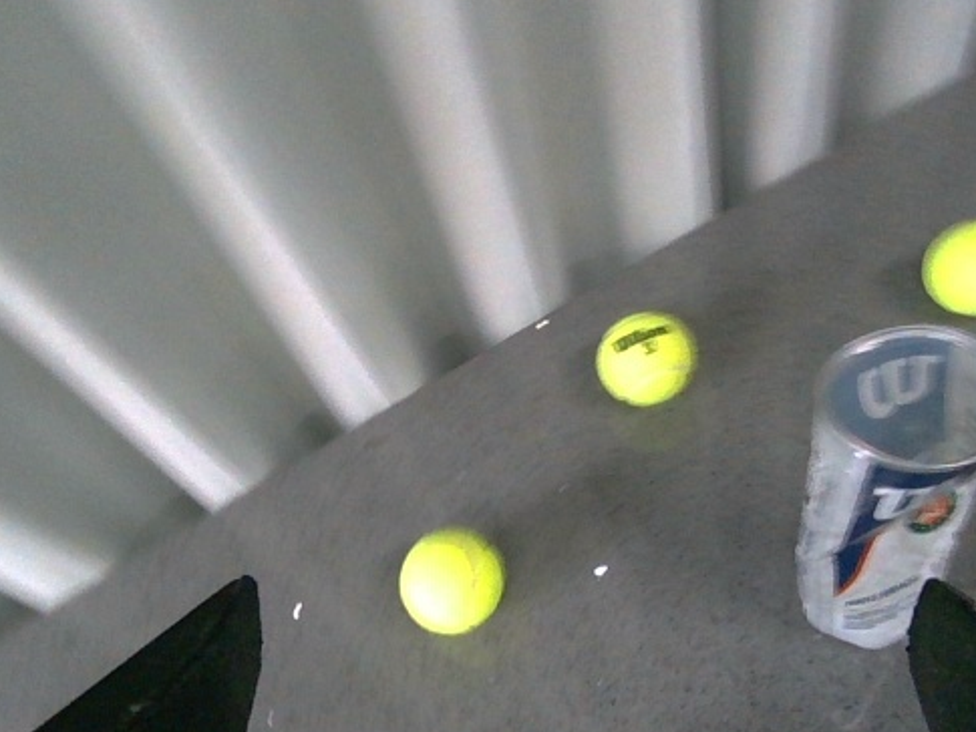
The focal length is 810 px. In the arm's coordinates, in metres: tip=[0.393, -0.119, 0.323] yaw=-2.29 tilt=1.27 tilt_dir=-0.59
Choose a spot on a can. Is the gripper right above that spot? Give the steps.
Can: at (916, 401)
Where the gripper would land: below the picture
Error right in the picture ~ 0.106 m
Error up in the picture ~ 0.195 m
Picture right, in the arm's axes = (cos(yaw), sin(yaw)) = (cos(-2.29), sin(-2.29)) = (-0.659, -0.752)
Picture up, in the arm's axes = (-sin(yaw), cos(yaw)) = (0.752, -0.659)
Move = error right * picture right + error up * picture up = 0.106 * (-0.659, -0.752) + 0.195 * (0.752, -0.659) = (0.077, -0.208) m
New position = tip + move = (0.393, -0.119) + (0.077, -0.208) = (0.470, -0.327) m
Distance to move = sqrt(0.077**2 + (-0.208)**2) = 0.222 m
Lined up (within 0.02 m)? 0.222 >= 0.02, so no
